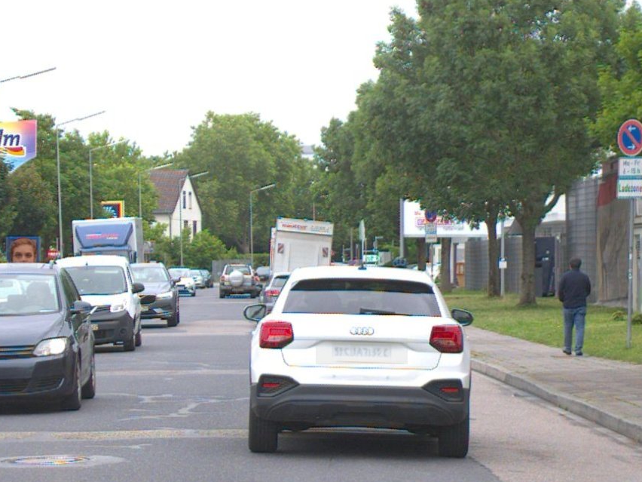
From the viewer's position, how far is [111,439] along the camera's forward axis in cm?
2283

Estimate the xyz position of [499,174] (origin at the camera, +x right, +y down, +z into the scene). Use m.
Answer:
(5.17, -1.90, 74.82)

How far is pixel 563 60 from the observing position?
73632 mm

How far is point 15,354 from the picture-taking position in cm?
2651

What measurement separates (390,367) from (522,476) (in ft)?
4.35

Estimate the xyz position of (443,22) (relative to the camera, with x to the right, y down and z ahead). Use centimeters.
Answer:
(365, -648, 7747)

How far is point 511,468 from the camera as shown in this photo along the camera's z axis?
790 inches

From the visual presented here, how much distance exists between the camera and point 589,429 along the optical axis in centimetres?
2594

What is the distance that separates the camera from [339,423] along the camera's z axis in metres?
19.9

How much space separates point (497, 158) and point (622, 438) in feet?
163

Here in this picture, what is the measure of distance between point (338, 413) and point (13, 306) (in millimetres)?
9887

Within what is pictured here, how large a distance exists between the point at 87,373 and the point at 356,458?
23.7 ft

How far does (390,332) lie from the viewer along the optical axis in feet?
64.8

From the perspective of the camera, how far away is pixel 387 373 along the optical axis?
19.8 metres

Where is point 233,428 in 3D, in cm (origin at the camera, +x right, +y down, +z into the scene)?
(-82, 172, 2392)

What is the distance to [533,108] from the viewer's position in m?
73.2
